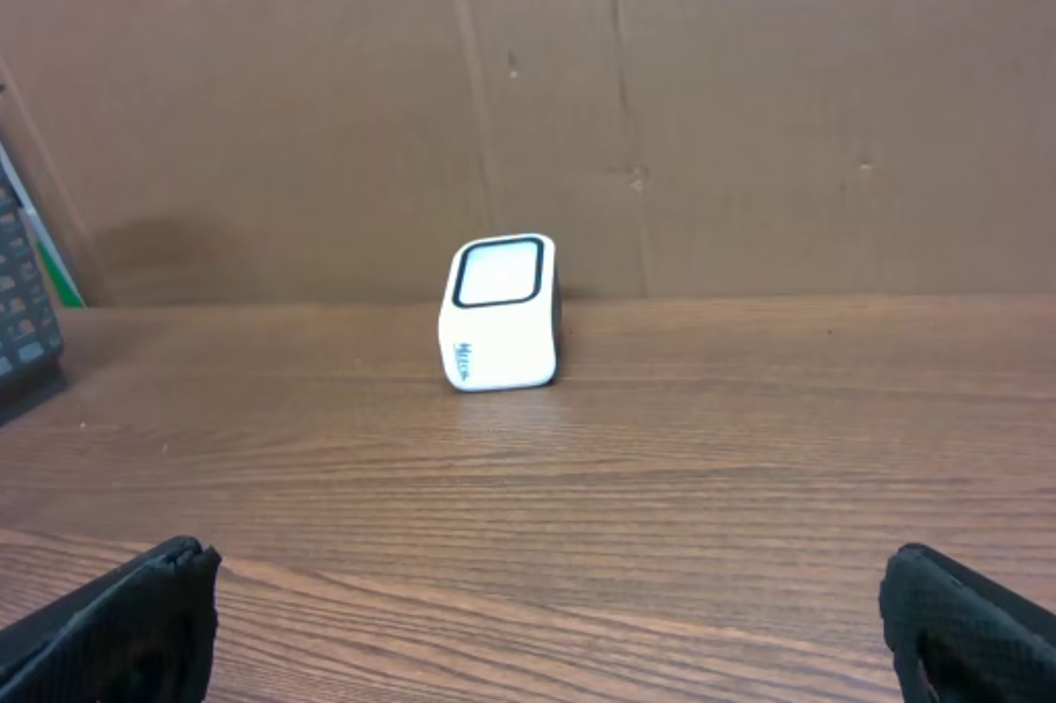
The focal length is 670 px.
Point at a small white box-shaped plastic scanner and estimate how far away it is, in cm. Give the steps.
Location: (501, 292)
Edge pixels: (441, 312), (558, 312)
Apparent size = 558 − 441 = 117 px
Real size ≈ 9.2 cm
Distance = focal length × real size ÷ apparent size = 670 × 9.2 ÷ 117 = 52.7 cm
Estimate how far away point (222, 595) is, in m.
0.364
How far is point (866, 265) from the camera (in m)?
0.578
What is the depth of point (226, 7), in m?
0.665
